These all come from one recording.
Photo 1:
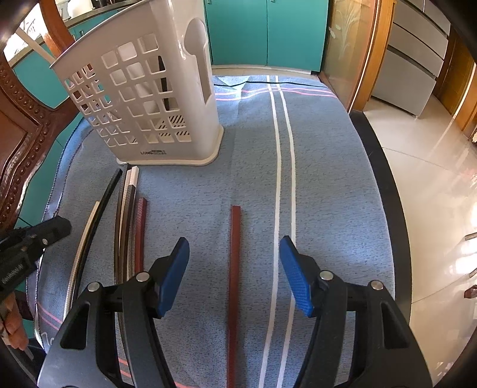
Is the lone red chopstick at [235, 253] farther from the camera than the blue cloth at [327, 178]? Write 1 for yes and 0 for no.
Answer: 0
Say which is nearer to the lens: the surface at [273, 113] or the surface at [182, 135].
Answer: The surface at [182, 135].
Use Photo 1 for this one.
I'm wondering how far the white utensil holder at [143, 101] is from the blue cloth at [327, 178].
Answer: Approximately 0.16 m.
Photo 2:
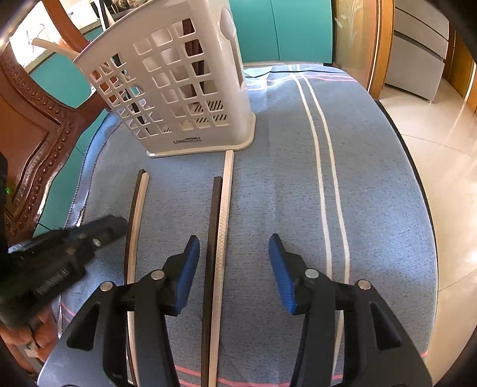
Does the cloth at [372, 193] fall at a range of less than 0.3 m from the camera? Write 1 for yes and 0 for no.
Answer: 1
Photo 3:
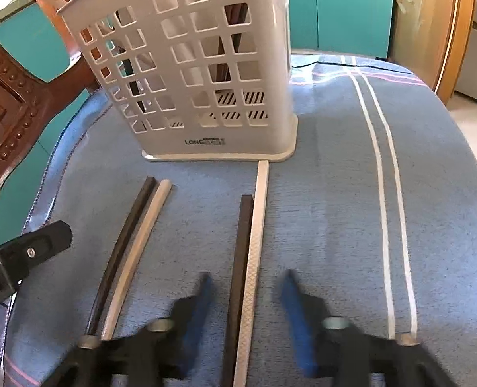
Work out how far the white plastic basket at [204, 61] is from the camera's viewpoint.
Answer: Approximately 0.12 m.
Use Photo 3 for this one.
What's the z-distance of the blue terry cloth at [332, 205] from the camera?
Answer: Approximately 0.14 m.
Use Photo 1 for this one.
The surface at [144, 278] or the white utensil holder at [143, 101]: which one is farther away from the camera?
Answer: The white utensil holder at [143, 101].
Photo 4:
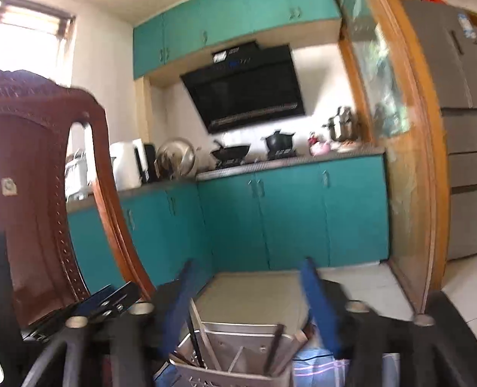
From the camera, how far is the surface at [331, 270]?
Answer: Approximately 1.42 m.
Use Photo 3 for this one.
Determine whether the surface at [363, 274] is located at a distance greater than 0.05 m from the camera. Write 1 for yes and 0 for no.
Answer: 1
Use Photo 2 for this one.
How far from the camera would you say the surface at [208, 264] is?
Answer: Approximately 0.12 m.
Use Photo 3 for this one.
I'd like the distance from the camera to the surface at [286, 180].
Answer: Approximately 0.16 m.
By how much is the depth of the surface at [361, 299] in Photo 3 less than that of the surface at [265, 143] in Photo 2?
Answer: 0.06 m.
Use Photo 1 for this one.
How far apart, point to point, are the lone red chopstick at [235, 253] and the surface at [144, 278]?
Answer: Approximately 0.07 m.
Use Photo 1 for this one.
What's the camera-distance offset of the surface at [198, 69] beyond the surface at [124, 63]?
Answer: Approximately 0.04 m.
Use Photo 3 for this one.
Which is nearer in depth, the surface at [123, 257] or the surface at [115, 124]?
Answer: The surface at [123, 257].
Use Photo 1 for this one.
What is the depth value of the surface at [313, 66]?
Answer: Approximately 1.03 m.
